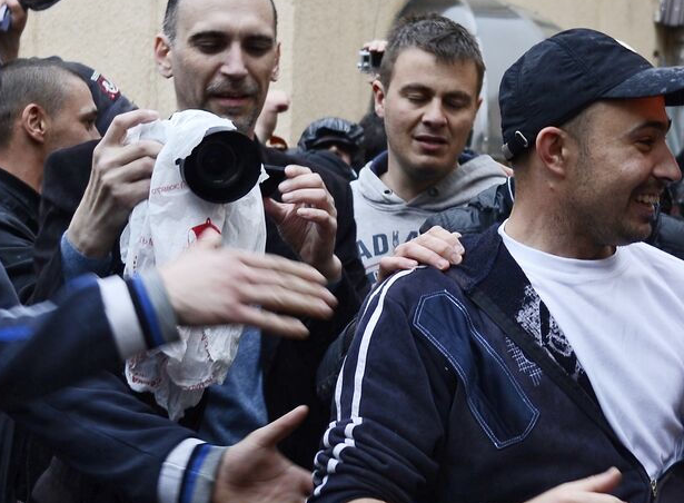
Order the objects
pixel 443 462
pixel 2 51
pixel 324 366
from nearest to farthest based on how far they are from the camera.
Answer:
pixel 443 462 < pixel 324 366 < pixel 2 51

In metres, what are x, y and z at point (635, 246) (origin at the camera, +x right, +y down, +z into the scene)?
(0.67, -0.01, 3.56)

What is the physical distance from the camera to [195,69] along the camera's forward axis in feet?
14.1

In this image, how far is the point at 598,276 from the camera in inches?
135

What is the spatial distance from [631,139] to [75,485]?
1.51 metres

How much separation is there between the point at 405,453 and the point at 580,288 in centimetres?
55

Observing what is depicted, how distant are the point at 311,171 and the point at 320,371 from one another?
512mm

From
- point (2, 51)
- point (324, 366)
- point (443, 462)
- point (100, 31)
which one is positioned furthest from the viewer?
point (100, 31)

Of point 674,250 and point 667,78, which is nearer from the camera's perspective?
point 667,78

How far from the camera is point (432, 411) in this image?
10.5 feet

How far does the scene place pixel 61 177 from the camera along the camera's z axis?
13.1ft

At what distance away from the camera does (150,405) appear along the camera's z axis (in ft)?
12.0

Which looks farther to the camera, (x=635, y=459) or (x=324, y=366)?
(x=324, y=366)

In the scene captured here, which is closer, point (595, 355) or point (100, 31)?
point (595, 355)

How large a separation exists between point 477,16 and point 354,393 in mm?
8321

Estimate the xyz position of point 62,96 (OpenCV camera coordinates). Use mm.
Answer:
(-892, -497, 5049)

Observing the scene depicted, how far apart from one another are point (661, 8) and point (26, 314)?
57.1 feet

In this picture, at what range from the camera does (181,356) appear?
353cm

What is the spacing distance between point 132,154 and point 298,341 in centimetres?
81

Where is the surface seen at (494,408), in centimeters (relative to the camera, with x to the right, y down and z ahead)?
(31, 32, 325)

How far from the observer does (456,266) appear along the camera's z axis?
343 centimetres

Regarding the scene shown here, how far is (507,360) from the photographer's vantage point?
10.7 ft

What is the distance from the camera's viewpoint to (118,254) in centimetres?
373
